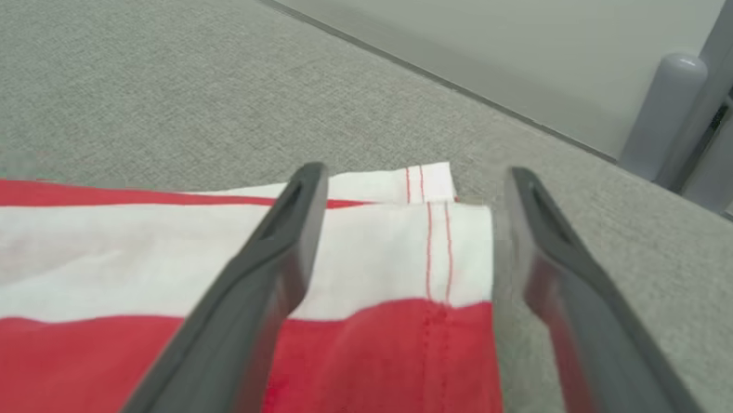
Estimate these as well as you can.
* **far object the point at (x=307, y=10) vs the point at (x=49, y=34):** the point at (x=307, y=10)
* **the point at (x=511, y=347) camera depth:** 15.3 cm
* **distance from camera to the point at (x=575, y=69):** 42.9 cm
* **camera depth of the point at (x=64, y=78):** 26.8 cm
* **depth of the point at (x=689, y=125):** 37.6 cm
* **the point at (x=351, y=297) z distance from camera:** 16.2 cm
